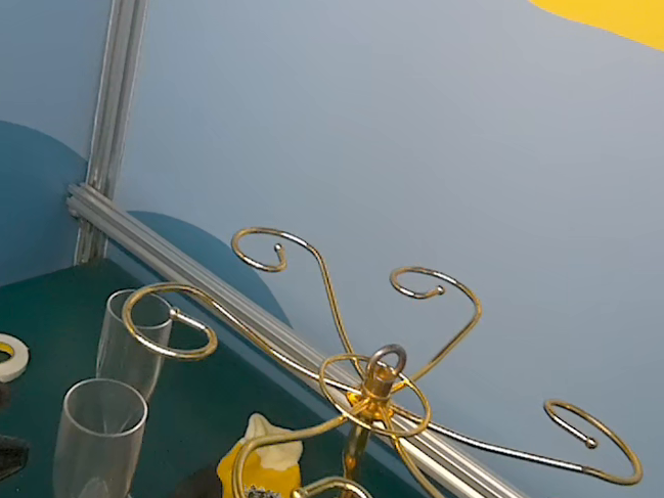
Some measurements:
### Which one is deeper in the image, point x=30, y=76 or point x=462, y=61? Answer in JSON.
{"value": "point x=30, y=76"}

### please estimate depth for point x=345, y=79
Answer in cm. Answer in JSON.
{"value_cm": 76.7}

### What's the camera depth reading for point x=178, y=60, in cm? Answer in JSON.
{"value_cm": 89.7}

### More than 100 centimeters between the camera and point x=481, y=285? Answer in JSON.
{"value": false}

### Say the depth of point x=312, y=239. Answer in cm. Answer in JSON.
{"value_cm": 83.0}

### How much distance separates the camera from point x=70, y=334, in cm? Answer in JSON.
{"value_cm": 82.7}

